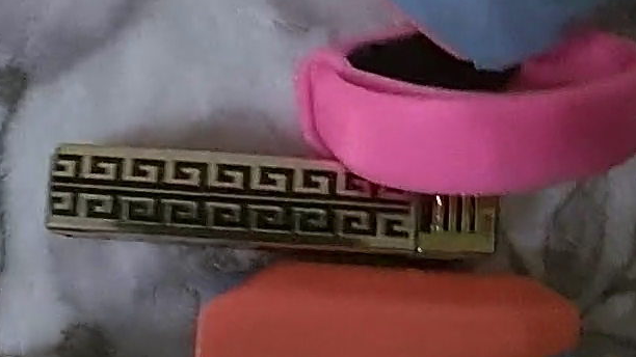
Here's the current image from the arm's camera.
**Find the true width of the gold bar.**
16 mm.

**What's the biggest dimension of the gold bar?**
80 mm.

**Tell me the distance between the camera and the gold bar.**
109 mm.

